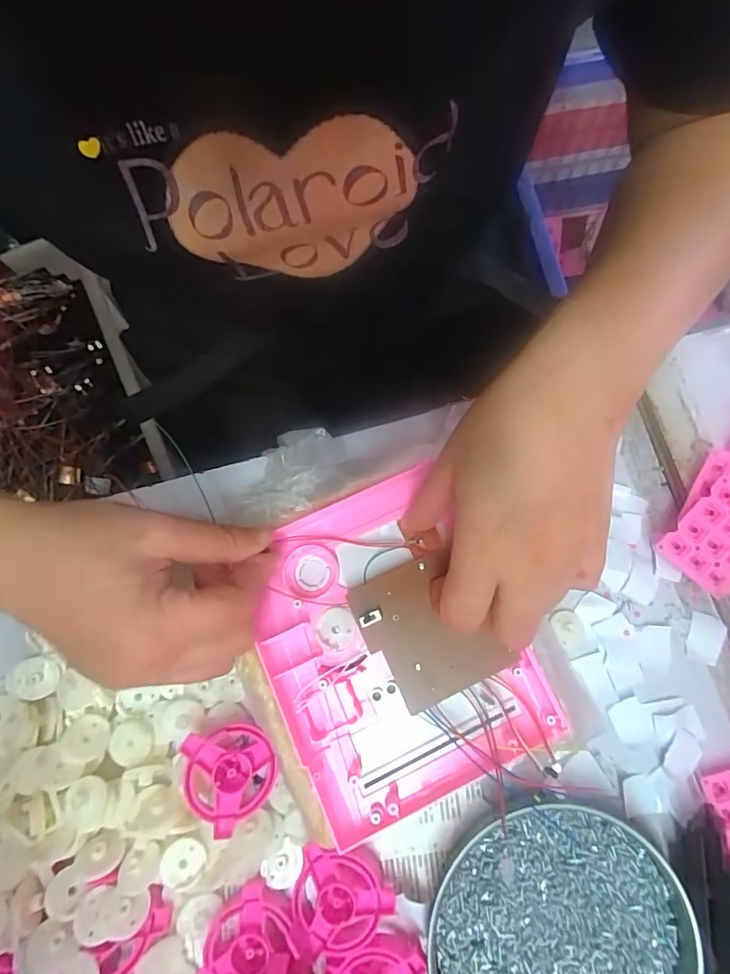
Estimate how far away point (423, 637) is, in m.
0.261
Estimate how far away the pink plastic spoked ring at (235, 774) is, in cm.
26.6
